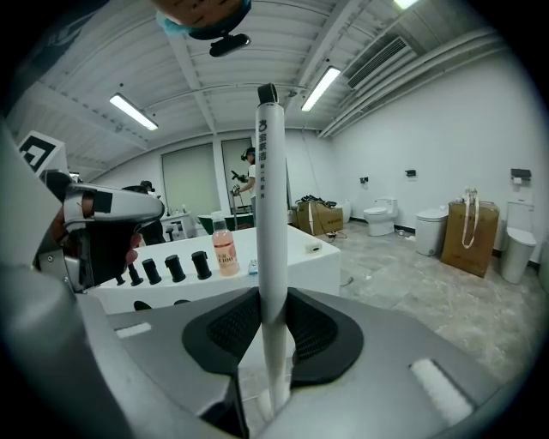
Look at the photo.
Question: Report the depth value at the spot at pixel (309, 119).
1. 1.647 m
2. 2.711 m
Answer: 2

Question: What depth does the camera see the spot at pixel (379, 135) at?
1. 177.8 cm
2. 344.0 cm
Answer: 1

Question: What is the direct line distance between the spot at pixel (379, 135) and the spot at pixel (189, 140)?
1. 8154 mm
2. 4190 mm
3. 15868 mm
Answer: 2

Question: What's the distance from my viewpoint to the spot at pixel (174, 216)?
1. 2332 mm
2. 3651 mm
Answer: 1

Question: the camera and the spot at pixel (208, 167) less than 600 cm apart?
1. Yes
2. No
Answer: 1

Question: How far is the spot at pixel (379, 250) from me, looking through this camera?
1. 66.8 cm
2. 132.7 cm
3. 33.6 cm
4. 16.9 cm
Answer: 2

